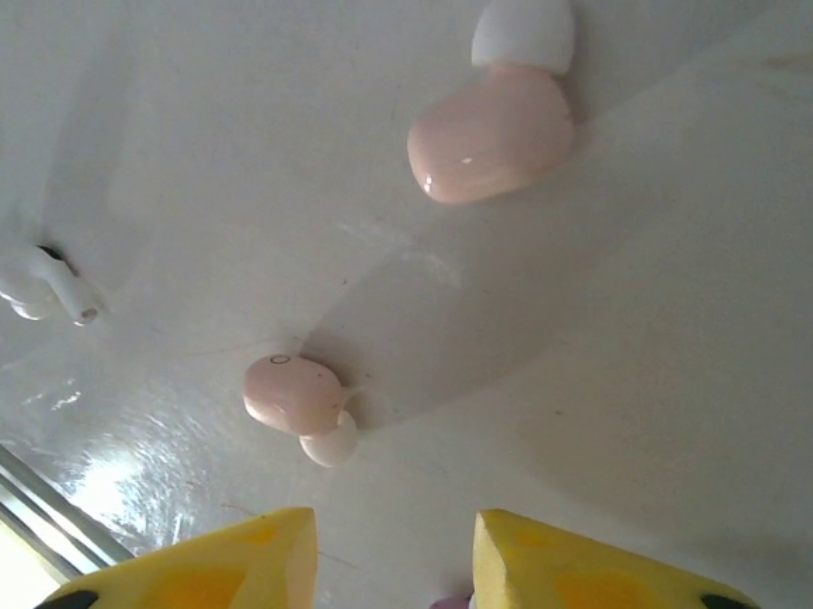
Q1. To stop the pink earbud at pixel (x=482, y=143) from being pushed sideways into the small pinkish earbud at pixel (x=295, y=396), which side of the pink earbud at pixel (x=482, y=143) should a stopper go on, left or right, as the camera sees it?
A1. Left.

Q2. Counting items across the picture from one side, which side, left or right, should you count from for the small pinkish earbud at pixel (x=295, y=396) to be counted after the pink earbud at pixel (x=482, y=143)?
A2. Right.

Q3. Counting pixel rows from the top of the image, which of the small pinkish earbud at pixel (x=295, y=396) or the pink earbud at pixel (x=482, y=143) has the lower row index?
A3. The pink earbud.

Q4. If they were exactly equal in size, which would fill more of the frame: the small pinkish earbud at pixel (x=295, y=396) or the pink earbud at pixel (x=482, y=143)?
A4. The pink earbud.

